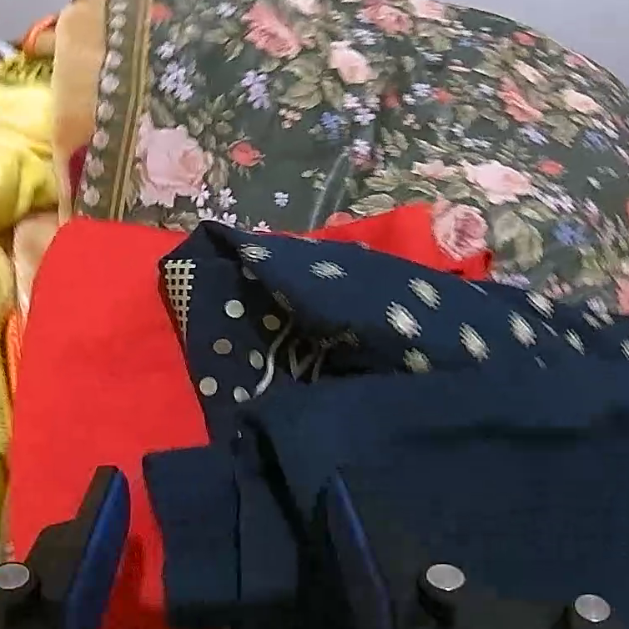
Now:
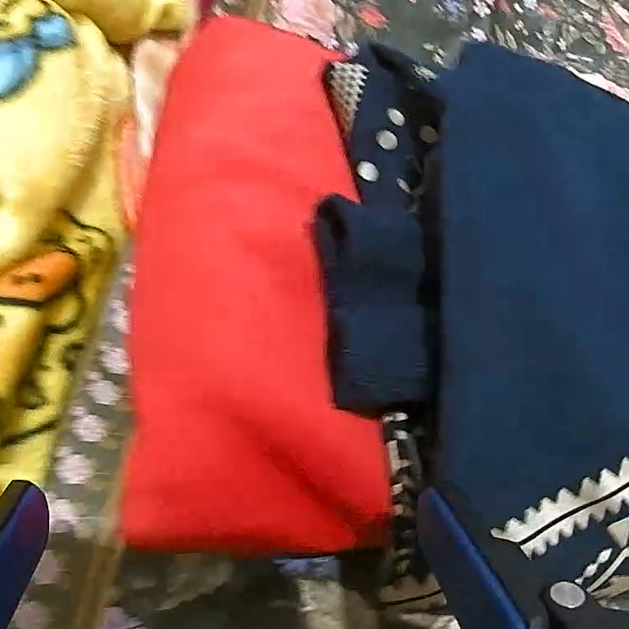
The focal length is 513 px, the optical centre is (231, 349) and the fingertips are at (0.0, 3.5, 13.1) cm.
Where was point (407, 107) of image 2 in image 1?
[246, 294]
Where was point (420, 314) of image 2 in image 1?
[228, 562]
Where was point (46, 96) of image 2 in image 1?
out of view
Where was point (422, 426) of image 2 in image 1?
out of view
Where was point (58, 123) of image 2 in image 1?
out of view
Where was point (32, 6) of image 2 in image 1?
out of view
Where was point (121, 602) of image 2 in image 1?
out of view
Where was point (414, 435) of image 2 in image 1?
out of view
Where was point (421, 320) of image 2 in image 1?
[234, 562]
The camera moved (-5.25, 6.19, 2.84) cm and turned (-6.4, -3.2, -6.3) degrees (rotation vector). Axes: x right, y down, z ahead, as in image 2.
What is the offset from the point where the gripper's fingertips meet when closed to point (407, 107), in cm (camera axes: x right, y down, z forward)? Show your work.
In image 1: (246, 294)
Lens distortion: too large to triangulate
Depth ~ 18.4 cm
Right of the camera ~ 7.2 cm
Down from the camera ~ -9.9 cm
Offset = (right, down, depth) - fingertips = (7.2, -9.9, 18.4) - (0.0, 3.5, 13.1) = (7.2, -13.4, 5.3) cm
Between the fingers? no
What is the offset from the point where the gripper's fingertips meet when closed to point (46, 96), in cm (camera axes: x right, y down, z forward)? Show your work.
In image 1: out of view, so can't triangulate
Depth ~ 16.8 cm
Right of the camera ~ -7.0 cm
Down from the camera ~ -9.6 cm
Offset = (right, down, depth) - fingertips = (-7.0, -9.6, 16.8) - (0.0, 3.5, 13.1) = (-7.0, -13.1, 3.7) cm
Between the fingers? no
